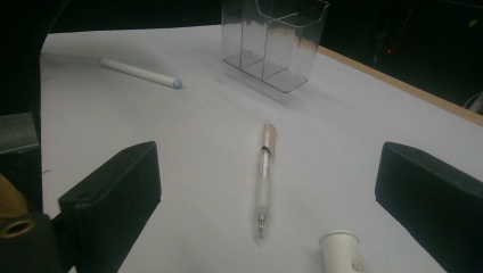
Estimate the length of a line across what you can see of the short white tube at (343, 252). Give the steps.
Actual span ~ 2.4 cm
Edges: (321, 257), (359, 250)
Span in pixels = sqrt((359 - 321)**2 + (257 - 250)**2) = 39 px
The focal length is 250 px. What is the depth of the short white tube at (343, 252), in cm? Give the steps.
Depth = focal length * actual span / span in pixels = 250 * 2.4 / 39 = 15.4 cm
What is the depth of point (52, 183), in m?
0.203
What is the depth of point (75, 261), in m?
0.056
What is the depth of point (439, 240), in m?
0.069
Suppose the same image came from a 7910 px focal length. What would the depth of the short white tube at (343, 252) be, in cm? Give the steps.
Depth = focal length * actual span / span in pixels = 7910 * 2.4 / 39 = 486.8 cm
